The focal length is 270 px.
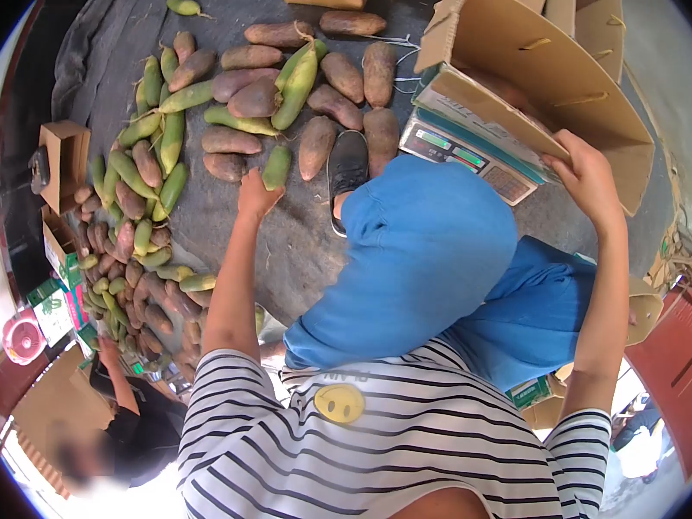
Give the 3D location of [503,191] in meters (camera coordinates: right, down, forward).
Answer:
(0.377, -0.162, 0.541)

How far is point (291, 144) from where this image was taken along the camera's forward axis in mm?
590

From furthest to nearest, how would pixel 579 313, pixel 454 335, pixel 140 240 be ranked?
pixel 140 240 → pixel 454 335 → pixel 579 313

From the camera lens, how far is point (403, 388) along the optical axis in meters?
0.234

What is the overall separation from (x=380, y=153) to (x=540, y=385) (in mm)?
746

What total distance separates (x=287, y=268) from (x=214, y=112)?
0.474 meters

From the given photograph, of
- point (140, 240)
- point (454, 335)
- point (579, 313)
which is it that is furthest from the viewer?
point (140, 240)

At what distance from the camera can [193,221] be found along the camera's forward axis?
2.309ft

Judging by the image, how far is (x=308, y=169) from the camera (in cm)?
55.8

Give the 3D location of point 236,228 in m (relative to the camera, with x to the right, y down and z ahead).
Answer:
(-0.180, -0.050, 0.409)

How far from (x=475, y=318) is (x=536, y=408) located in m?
0.678

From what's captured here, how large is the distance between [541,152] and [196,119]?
790mm

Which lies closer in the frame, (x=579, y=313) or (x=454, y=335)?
(x=579, y=313)

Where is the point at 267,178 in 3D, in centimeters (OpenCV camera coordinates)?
(-18.3, -18.6, 57.8)

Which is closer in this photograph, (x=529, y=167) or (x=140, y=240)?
(x=529, y=167)

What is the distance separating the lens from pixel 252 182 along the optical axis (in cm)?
46.5

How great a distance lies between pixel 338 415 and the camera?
0.207 m

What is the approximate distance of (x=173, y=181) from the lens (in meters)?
0.619

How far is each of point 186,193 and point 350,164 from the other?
1.645 ft

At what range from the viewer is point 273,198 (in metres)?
0.478

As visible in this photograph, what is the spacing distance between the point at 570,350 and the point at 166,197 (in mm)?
977

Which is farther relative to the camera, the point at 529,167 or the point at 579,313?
the point at 529,167

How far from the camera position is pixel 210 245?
0.727m
